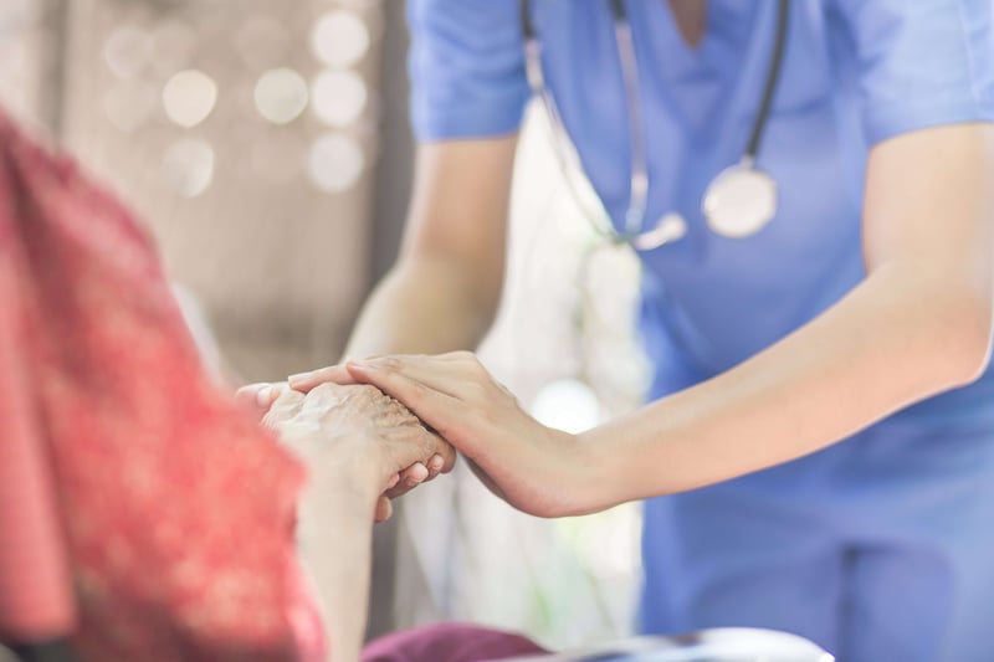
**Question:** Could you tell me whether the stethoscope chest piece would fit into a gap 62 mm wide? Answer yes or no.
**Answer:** Yes

